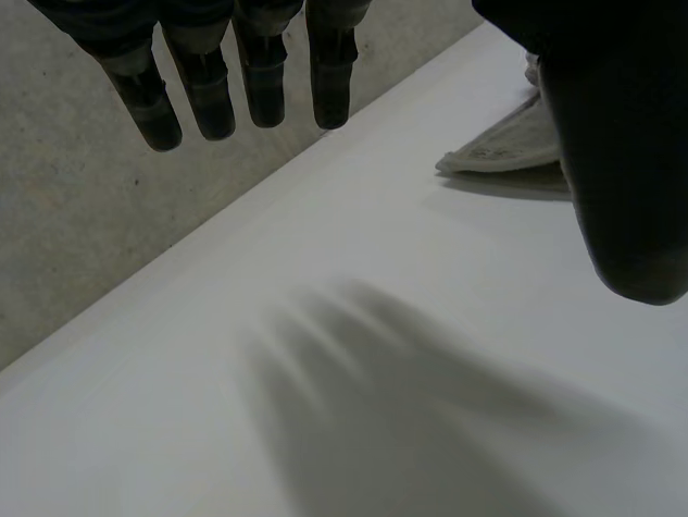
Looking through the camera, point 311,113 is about 69cm away.
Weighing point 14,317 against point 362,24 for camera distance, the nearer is point 14,317.
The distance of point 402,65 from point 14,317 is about 70cm.
